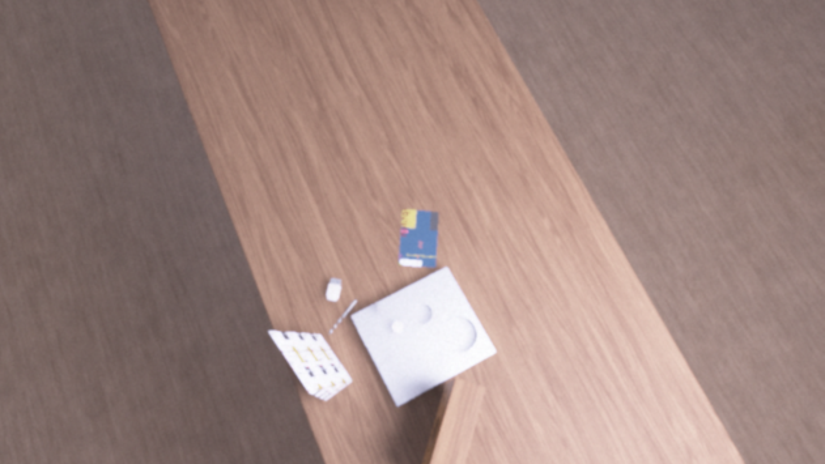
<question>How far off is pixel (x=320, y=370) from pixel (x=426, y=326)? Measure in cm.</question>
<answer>17.0</answer>
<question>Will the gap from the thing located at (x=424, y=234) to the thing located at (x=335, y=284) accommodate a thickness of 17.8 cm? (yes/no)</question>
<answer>No.</answer>
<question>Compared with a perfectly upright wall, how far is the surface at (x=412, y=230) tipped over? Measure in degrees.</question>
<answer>90</answer>
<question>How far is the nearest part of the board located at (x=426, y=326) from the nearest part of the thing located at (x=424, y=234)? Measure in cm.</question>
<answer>1.0</answer>
